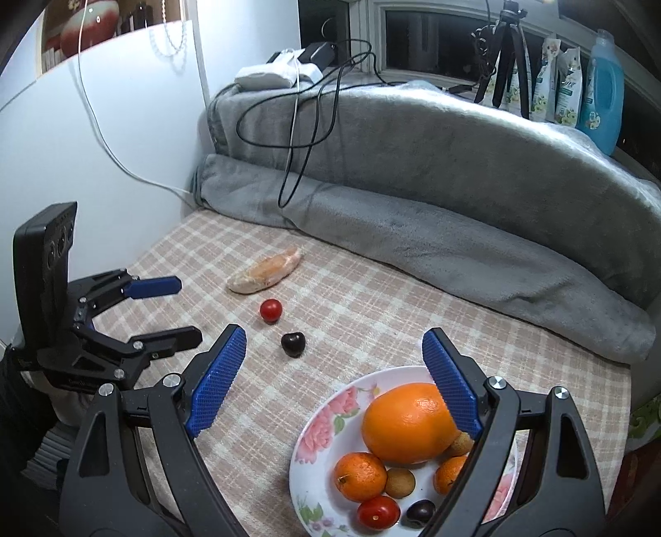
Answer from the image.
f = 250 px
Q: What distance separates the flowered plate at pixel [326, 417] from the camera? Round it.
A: Close to 17cm.
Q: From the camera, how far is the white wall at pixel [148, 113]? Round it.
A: Somewhere near 30cm.
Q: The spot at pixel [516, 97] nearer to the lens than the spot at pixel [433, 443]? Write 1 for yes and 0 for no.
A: 0
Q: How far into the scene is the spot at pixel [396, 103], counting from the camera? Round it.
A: The depth is 24cm.
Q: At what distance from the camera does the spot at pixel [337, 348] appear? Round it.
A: Depth: 25cm.
